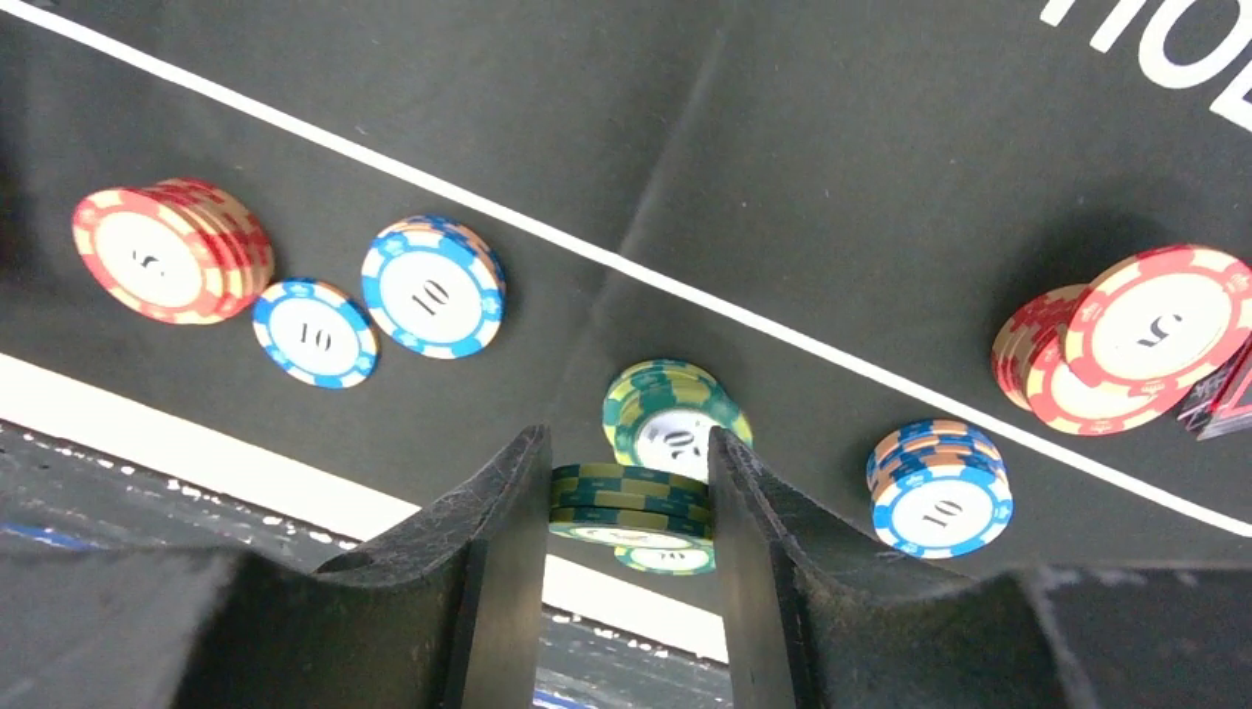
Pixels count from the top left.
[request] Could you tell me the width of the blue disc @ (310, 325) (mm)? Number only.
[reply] 40
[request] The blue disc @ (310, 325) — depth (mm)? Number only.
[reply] 201
